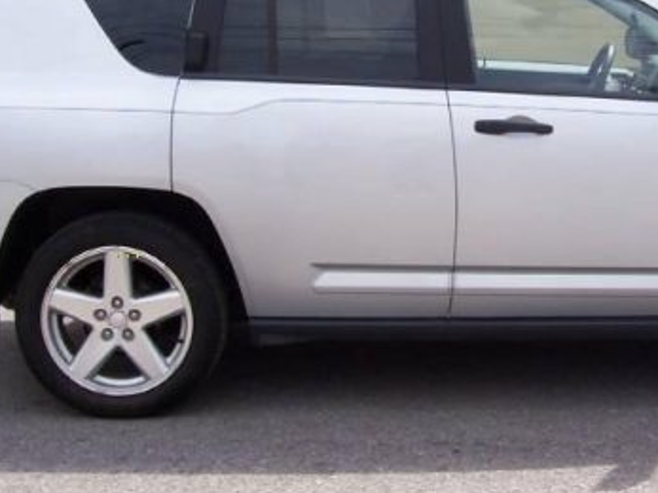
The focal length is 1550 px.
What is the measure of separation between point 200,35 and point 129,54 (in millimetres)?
279

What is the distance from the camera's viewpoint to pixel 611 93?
18.9ft

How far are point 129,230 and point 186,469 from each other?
951mm

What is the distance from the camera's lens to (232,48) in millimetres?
5916

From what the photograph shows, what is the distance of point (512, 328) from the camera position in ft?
19.2

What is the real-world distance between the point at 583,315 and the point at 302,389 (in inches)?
49.1

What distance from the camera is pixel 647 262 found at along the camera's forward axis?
5727 millimetres

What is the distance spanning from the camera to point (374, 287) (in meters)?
5.83

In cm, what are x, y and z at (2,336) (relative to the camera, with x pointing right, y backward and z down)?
(-148, -735, 41)

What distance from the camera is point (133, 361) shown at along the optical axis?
19.5 ft

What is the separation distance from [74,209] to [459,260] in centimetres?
149

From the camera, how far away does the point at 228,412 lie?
6102 millimetres

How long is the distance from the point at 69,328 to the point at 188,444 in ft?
2.28

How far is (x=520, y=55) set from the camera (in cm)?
597

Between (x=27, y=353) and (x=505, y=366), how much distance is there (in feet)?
6.49

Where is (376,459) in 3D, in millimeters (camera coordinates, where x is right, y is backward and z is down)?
(169, -5498, 745)

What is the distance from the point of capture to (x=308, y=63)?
5.88 meters

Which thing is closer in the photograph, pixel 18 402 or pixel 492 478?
pixel 492 478

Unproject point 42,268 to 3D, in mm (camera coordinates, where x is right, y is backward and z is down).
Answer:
(-1050, -5899, 77)
